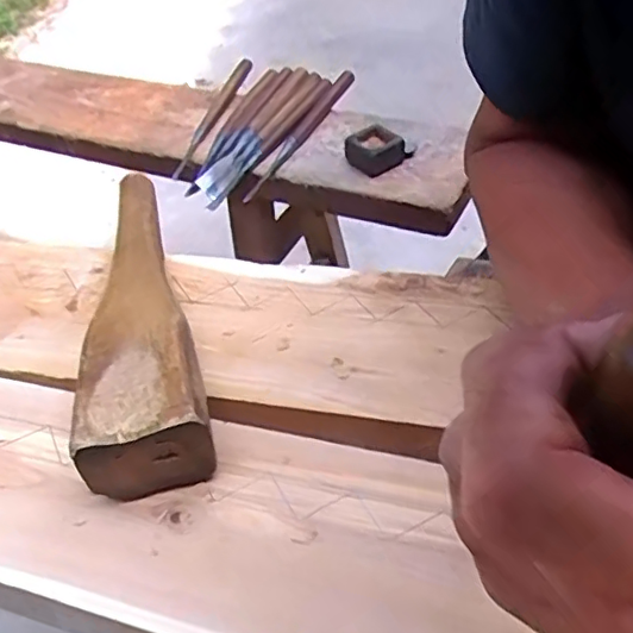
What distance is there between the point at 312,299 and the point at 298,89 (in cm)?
47.7

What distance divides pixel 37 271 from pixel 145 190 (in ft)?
0.323

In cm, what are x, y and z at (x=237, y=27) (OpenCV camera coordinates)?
(-25.2, -92.0, 214.9)

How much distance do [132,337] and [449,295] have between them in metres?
0.198

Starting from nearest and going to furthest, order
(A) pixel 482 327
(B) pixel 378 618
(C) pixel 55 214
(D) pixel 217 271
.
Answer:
(B) pixel 378 618 < (A) pixel 482 327 < (D) pixel 217 271 < (C) pixel 55 214

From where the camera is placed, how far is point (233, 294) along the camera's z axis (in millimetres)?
454

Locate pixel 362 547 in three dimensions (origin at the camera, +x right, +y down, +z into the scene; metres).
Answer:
(0.021, 0.108, 0.313)

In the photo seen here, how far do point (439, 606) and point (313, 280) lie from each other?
0.744ft

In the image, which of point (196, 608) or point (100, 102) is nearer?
point (196, 608)

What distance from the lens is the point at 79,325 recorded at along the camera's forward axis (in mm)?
453

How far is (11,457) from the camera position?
37.3 centimetres

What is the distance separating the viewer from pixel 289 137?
2.505 feet

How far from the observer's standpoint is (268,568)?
31.2 centimetres

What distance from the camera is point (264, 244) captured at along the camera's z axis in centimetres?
88.9

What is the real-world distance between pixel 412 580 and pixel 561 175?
8.04 inches

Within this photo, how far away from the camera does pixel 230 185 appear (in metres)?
0.710

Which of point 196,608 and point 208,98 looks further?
point 208,98

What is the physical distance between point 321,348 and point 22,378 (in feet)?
0.620

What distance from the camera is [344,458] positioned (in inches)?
13.86

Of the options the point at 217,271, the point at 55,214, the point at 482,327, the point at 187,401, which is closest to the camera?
the point at 187,401

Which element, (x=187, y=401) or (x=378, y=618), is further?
(x=187, y=401)

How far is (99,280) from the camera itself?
1.565ft

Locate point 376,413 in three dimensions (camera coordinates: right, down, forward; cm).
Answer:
(3.3, 5.4, 37.5)
